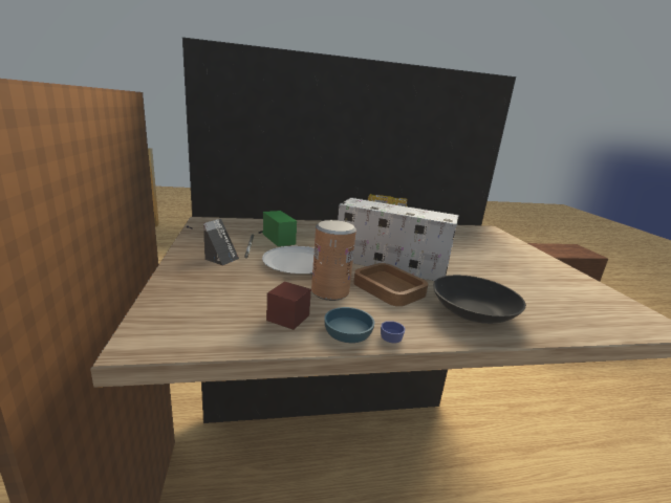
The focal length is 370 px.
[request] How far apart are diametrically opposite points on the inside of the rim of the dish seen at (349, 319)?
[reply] Approximately 6.7 cm.
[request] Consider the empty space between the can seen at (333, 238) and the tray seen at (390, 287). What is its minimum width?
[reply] Approximately 2.5 cm.
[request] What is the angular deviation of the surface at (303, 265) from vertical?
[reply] Approximately 90 deg.
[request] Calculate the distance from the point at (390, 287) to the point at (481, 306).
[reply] Approximately 15.7 cm.
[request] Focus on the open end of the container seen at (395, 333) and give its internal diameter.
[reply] Approximately 3.2 cm.
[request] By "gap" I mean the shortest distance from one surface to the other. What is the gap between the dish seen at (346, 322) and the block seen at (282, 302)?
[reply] Approximately 3.0 cm.
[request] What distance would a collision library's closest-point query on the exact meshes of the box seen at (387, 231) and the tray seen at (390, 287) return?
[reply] Approximately 1.6 cm.
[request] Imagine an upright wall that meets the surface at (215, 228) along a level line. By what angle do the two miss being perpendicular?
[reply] Approximately 58 deg.
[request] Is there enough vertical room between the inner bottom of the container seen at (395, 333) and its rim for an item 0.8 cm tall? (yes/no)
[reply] Yes.
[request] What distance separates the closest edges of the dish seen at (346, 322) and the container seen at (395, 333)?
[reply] Approximately 0.9 cm.
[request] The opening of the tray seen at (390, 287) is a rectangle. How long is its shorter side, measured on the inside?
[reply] Approximately 7.6 cm.
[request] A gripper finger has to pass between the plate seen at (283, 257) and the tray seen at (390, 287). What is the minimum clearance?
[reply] Approximately 5.5 cm.
